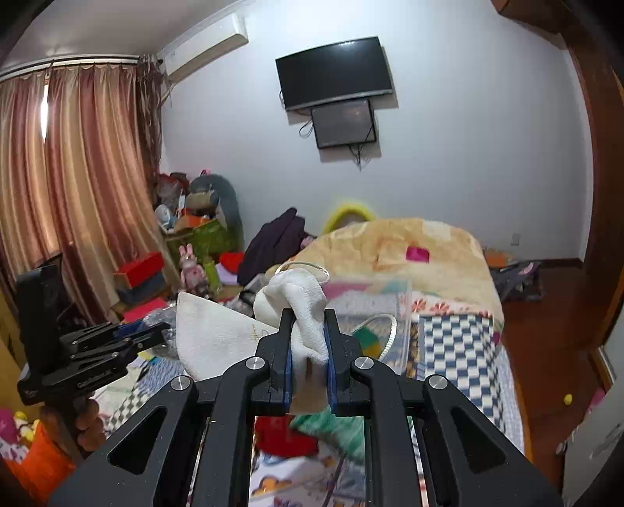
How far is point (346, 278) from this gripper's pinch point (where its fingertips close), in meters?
0.668

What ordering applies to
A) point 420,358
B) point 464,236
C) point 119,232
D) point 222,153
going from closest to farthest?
point 420,358 → point 464,236 → point 119,232 → point 222,153

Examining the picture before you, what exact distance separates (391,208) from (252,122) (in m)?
1.201

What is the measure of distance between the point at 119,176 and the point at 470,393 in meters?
2.223

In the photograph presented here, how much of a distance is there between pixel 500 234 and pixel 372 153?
1115 mm

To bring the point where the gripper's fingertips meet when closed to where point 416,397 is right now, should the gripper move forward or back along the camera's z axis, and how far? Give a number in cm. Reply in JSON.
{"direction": "back", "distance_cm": 7.0}

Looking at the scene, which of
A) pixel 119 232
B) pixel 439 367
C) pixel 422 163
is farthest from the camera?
pixel 119 232

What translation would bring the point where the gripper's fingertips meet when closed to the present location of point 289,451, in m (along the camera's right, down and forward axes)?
(-0.016, 0.161, 0.059)

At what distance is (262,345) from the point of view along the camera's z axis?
0.289 ft

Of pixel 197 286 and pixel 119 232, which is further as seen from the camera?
pixel 119 232

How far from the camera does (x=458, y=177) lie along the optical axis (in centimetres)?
129.4

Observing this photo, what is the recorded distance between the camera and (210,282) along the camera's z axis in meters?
1.183

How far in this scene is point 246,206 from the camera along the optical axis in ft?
6.278

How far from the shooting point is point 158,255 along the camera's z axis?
1152 mm

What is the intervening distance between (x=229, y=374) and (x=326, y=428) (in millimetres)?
184

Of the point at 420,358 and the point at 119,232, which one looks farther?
the point at 119,232

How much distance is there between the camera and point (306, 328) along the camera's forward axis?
0.328ft

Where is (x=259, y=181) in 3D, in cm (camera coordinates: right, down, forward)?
(-34.8, -59.5, 178.5)

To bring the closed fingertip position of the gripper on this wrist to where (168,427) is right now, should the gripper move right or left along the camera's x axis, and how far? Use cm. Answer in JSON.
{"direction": "left", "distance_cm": 3.7}

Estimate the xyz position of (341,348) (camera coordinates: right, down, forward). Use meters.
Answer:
(0.014, 0.034, 0.085)

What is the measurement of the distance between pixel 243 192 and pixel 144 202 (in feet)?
2.818

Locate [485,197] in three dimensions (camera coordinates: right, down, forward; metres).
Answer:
(1.236, -0.419, 1.270)

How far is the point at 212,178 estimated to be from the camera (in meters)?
1.808

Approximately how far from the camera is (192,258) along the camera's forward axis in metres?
1.170

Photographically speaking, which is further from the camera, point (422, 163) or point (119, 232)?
point (119, 232)

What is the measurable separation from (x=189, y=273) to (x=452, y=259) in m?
1.196

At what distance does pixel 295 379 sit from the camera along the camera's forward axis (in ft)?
0.292
